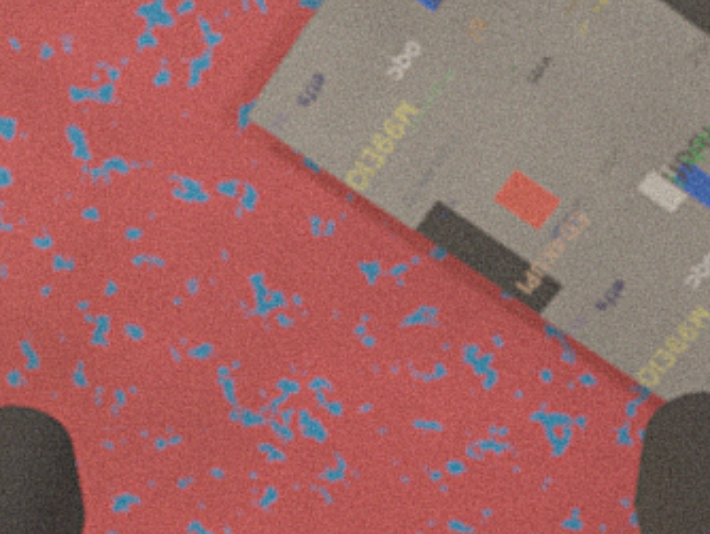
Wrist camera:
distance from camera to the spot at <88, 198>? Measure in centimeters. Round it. 44
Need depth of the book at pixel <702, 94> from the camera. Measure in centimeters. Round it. 38
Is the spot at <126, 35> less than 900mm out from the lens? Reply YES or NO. YES.
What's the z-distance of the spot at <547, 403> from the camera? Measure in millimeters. 454
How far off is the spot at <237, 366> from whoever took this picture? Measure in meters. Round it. 0.46
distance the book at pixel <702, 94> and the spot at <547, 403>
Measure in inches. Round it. 5
